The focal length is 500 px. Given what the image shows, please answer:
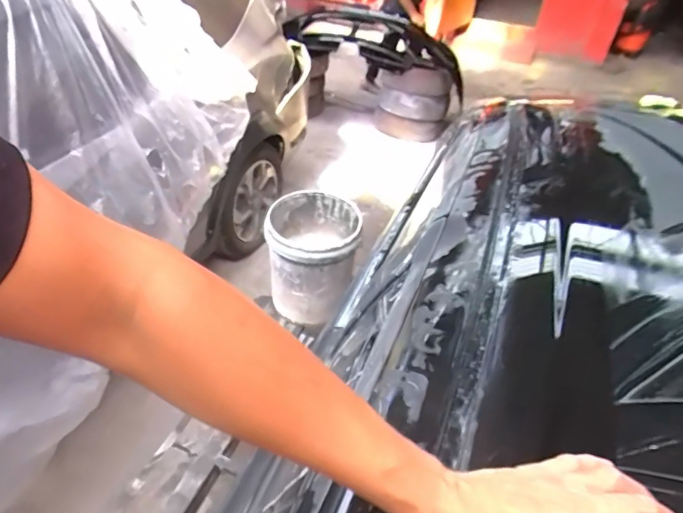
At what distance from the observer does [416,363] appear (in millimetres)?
497

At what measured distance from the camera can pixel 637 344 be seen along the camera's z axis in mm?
491

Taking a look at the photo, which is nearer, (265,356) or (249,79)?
(265,356)

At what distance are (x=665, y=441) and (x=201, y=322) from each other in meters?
0.386

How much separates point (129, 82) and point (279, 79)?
3.144 ft

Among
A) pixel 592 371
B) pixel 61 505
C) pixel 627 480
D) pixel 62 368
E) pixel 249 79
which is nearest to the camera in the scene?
pixel 627 480

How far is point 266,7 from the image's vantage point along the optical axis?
226.9cm

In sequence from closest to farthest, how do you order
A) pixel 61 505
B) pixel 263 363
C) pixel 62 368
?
pixel 263 363, pixel 62 368, pixel 61 505

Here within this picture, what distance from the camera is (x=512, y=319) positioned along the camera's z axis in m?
1.317

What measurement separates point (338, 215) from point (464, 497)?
4.417ft

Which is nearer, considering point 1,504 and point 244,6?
point 1,504

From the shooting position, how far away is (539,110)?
1.032m

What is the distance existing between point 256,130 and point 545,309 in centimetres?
140.3

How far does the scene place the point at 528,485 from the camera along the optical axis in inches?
13.59

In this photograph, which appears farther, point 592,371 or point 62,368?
point 62,368

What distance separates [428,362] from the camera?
1.614ft

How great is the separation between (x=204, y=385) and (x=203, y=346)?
0.91 inches

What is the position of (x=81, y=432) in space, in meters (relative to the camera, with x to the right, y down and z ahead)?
(-1.001, 0.675, 1.848)

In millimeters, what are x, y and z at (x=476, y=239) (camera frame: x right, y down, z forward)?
(170, -22, 639)

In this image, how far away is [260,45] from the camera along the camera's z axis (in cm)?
233.8

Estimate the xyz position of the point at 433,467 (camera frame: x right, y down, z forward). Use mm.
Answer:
(64, 147, 351)

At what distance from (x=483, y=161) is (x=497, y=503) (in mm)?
620

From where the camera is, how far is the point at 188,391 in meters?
0.282
